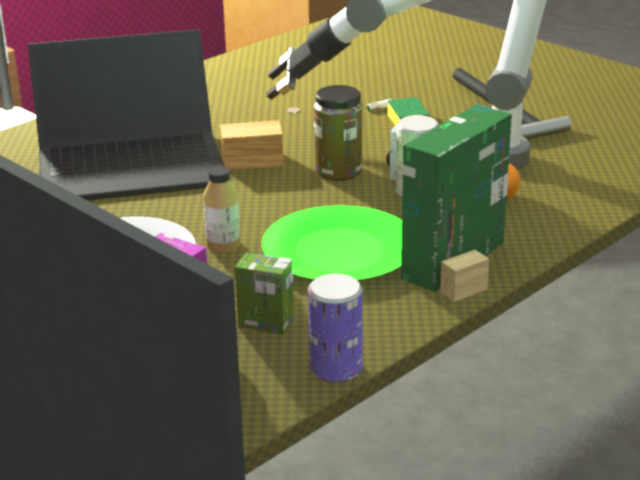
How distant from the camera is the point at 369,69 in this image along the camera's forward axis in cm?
246.7

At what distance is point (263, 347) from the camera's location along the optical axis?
1603 mm

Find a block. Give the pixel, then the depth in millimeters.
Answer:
(252, 145), 2056 millimeters

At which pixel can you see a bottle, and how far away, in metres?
(221, 212), 1.792 metres

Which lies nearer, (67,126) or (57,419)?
(57,419)

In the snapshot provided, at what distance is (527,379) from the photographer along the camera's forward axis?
2.868m

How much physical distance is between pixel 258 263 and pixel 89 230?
26.6 centimetres

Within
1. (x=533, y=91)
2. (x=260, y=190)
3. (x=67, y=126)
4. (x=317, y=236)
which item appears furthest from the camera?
(x=533, y=91)

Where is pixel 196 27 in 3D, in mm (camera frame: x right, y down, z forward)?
(-452, -778, 4525)

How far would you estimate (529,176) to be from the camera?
6.665 ft

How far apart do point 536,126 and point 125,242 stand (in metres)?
0.997

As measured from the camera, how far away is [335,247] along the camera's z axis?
1.824m

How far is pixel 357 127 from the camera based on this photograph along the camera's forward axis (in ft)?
6.531

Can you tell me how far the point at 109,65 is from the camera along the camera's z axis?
7.095 ft

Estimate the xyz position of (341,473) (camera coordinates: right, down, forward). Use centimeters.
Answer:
(4.5, 48.8, 258.4)

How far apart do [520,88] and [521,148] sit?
0.113 m

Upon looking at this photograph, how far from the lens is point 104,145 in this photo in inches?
84.13

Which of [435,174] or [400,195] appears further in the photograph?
[400,195]

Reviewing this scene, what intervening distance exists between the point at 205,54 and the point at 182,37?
2.442 meters
